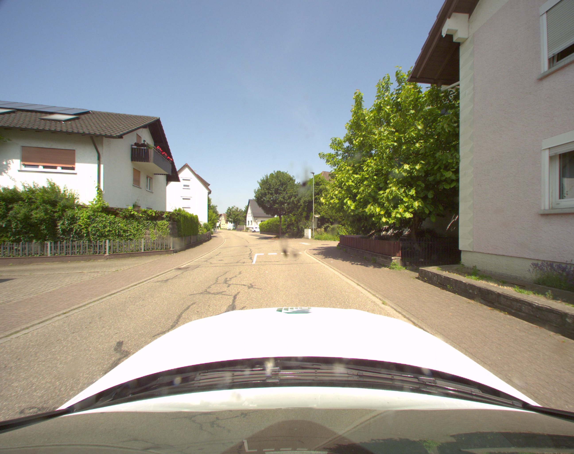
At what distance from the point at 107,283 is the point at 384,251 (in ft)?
28.9

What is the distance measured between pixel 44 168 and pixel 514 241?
2067 centimetres

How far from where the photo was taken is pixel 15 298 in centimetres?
471

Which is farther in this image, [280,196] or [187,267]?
[280,196]

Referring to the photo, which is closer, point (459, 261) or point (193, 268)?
point (459, 261)

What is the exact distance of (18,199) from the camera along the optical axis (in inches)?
367

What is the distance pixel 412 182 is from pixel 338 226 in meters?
17.9

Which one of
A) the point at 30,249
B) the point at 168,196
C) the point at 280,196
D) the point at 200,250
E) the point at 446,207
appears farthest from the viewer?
the point at 168,196

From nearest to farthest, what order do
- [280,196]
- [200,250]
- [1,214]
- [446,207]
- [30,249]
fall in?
[446,207] → [1,214] → [30,249] → [200,250] → [280,196]

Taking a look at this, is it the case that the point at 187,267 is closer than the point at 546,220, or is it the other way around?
the point at 546,220

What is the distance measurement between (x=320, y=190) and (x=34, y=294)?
983 inches

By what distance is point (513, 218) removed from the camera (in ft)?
15.5

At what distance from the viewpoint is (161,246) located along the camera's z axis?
12.3m

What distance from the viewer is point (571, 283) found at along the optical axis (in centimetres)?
338

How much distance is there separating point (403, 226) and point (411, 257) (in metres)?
4.53

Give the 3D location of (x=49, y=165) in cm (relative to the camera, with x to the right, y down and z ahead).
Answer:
(-1352, -332, 1204)

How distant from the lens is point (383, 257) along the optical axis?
7.87 metres

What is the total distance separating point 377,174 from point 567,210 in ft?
15.7

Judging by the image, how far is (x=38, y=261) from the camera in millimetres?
9629

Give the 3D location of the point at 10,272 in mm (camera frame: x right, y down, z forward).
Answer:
(-10229, 1664, 7833)

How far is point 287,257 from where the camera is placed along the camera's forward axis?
11.1 metres

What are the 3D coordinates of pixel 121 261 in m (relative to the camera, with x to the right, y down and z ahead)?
(-7.95, 1.63, 10.07)

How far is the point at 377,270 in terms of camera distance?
701cm
